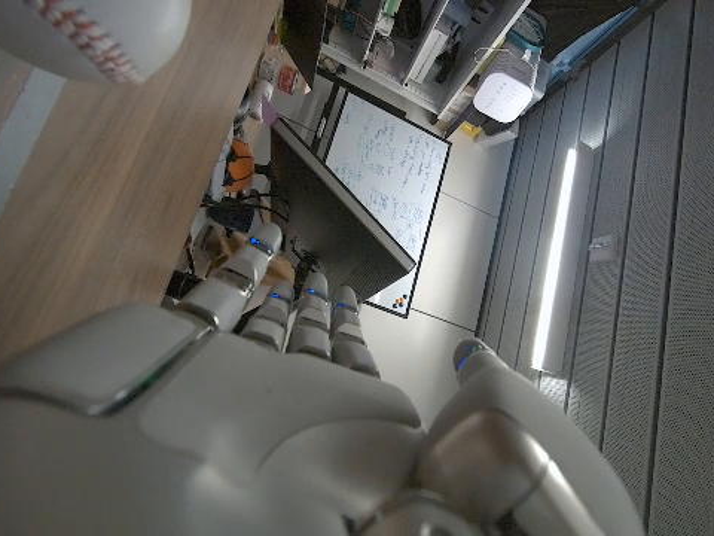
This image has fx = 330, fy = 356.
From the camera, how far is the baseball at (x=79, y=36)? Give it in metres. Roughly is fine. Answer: 0.10 m
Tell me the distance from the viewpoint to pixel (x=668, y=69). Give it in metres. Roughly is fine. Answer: 1.52 m
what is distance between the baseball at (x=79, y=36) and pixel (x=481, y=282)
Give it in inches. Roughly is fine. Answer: 100 in
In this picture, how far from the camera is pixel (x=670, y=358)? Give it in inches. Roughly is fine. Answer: 46 in
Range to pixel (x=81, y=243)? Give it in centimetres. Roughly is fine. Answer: 23 cm
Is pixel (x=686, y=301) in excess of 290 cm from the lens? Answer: no
